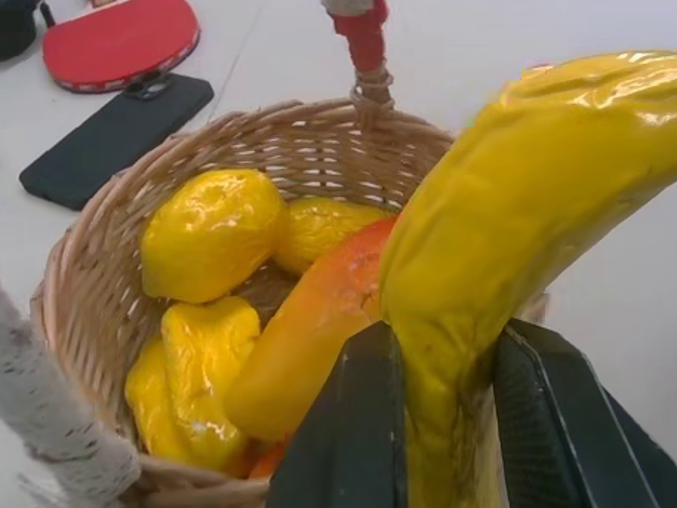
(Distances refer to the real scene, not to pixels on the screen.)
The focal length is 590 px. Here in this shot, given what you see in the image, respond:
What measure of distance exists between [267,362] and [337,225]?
0.334 feet

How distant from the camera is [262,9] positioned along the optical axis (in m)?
0.601

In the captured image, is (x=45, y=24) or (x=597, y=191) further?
(x=45, y=24)

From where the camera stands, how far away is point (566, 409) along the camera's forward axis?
66 mm

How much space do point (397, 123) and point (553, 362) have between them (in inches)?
9.17

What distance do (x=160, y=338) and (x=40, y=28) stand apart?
48.9 cm

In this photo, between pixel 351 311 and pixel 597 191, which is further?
pixel 351 311

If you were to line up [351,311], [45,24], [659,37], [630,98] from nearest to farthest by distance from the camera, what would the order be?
[630,98] → [351,311] → [659,37] → [45,24]

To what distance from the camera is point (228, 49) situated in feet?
1.821

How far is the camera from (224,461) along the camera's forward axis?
0.742ft

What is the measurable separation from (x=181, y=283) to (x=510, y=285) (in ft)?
0.704

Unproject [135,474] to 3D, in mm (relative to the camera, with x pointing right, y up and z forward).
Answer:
(-54, -59, 154)

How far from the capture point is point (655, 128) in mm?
76

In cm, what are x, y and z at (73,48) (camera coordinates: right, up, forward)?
(-24.7, 19.2, 57.5)

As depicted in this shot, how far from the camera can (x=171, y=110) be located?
0.490 m

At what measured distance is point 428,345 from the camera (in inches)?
3.46

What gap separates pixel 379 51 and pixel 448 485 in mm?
224

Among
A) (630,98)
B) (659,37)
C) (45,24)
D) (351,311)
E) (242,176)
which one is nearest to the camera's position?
(630,98)

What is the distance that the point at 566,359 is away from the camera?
75 millimetres

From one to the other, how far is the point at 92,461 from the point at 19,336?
0.131ft

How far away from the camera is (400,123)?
29.4cm

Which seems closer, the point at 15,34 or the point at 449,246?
the point at 449,246

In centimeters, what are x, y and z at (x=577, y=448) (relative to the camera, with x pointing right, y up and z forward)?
(2.6, -2.1, 6.1)
